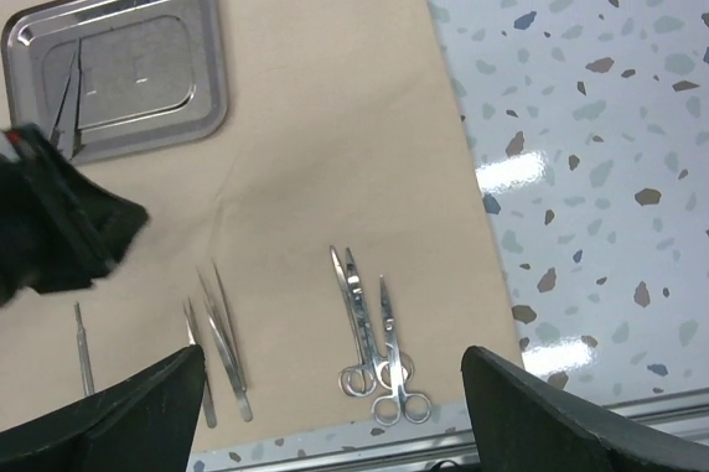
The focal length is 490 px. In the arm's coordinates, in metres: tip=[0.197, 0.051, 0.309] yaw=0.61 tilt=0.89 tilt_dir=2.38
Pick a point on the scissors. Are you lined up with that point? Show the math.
Scissors: pixel (414, 404)
Where the gripper would land, going straight down: (415, 316)
Gap right in the image ~ -0.001 m
Gap up in the image ~ -0.080 m
Image right, in the arm's axes = (cos(yaw), sin(yaw)) = (cos(0.61), sin(0.61)) = (0.820, 0.573)
Image up, in the arm's axes = (-sin(yaw), cos(yaw)) = (-0.573, 0.820)
Move = gap right * image right + gap up * image up = -0.001 * (0.820, 0.573) + (-0.080) * (-0.573, 0.820) = (0.045, -0.066) m
New position = tip + move = (0.197, 0.051) + (0.045, -0.066) = (0.242, -0.015) m
Length of the move = sqrt(0.045**2 + (-0.066)**2) = 0.080 m
Lined up (within 0.02 m)? 0.080 >= 0.02, so no
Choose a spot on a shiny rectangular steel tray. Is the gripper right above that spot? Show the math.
Shiny rectangular steel tray: pixel (151, 91)
Where the gripper would land, going straight down: (415, 316)
Gap right in the image ~ -0.258 m
Gap up in the image ~ 0.222 m
Image right, in the arm's axes = (cos(yaw), sin(yaw)) = (cos(0.61), sin(0.61)) = (0.820, 0.573)
Image up, in the arm's axes = (-sin(yaw), cos(yaw)) = (-0.573, 0.820)
Move = gap right * image right + gap up * image up = -0.258 * (0.820, 0.573) + 0.222 * (-0.573, 0.820) = (-0.339, 0.034) m
New position = tip + move = (0.197, 0.051) + (-0.339, 0.034) = (-0.142, 0.085) m
Length of the move = sqrt((-0.339)**2 + 0.034**2) = 0.341 m
Lined up (within 0.02 m)? 0.341 >= 0.02, so no
